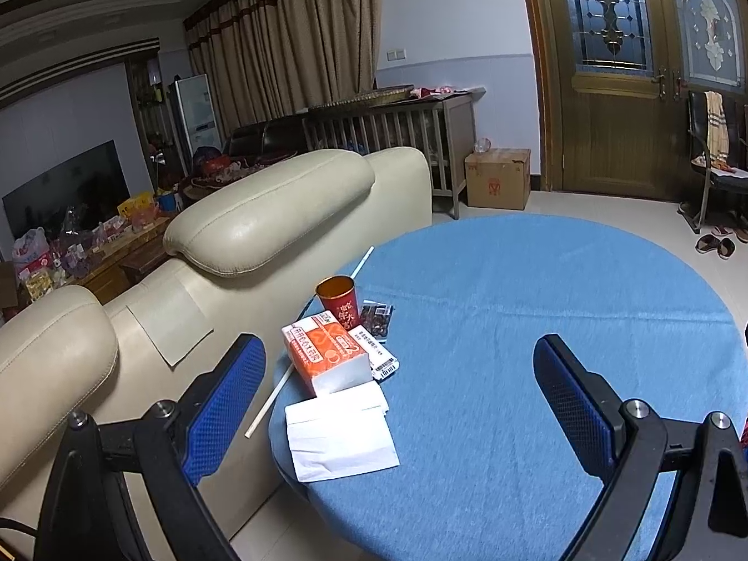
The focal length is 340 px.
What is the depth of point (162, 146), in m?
3.41
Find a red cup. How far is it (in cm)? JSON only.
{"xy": [336, 296], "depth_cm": 55.0}
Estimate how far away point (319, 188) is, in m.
0.69
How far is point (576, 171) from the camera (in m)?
2.50
